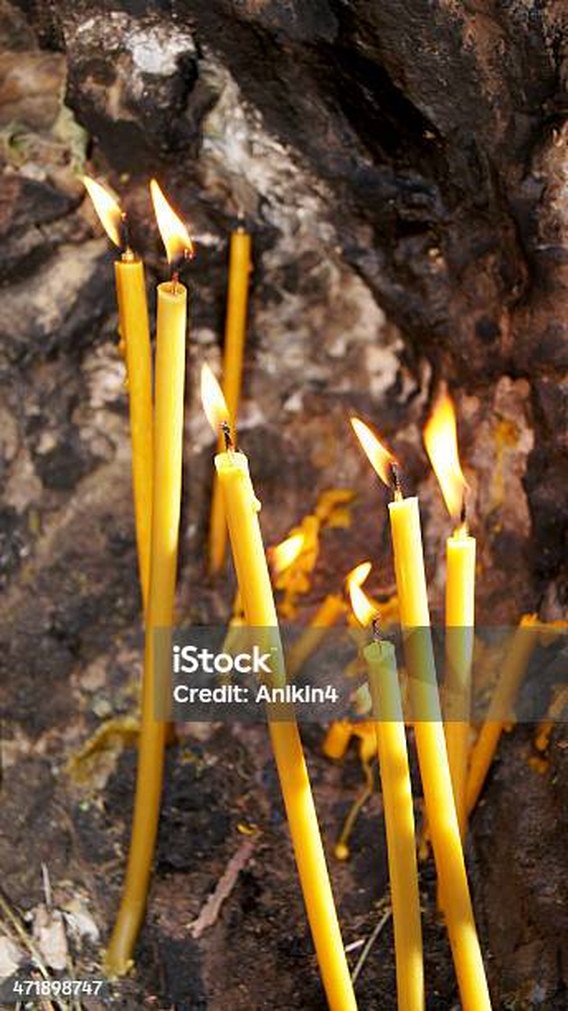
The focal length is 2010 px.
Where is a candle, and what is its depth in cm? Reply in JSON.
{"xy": [159, 585], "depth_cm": 52.4}
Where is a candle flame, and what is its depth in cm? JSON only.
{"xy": [446, 453], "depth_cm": 47.8}
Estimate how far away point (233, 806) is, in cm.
58.3
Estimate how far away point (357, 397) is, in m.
0.647
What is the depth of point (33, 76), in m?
0.589
